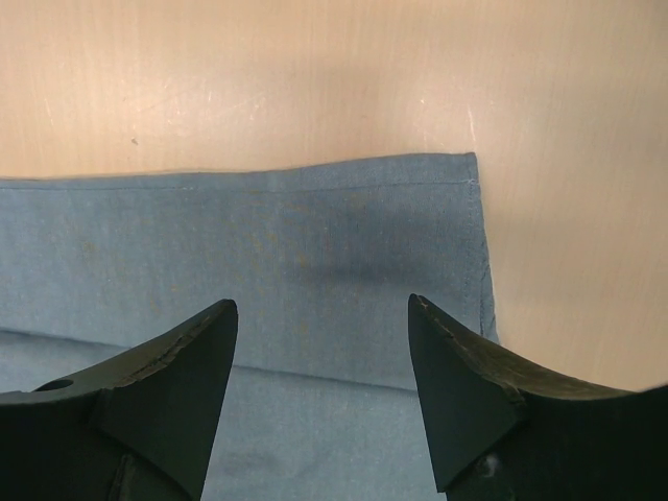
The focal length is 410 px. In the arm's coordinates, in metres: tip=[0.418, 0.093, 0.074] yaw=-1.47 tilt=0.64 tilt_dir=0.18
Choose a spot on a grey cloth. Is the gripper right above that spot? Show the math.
Grey cloth: at (320, 249)
Where the gripper would land: (330, 274)
Error right in the picture ≈ -0.005 m
Error up in the picture ≈ 0.012 m
Picture right, in the arm's axes = (cos(yaw), sin(yaw)) = (cos(-1.47), sin(-1.47)) = (0.101, -0.995)
Picture up, in the arm's axes = (-sin(yaw), cos(yaw)) = (0.995, 0.101)
Move = error right * picture right + error up * picture up = -0.005 * (0.101, -0.995) + 0.012 * (0.995, 0.101) = (0.011, 0.006) m
New position = tip + move = (0.418, 0.093) + (0.011, 0.006) = (0.429, 0.099) m
Distance to move = sqrt(0.011^2 + 0.006^2) = 0.013 m
Lined up (within 0.02 m)? 0.013 < 0.02, so yes
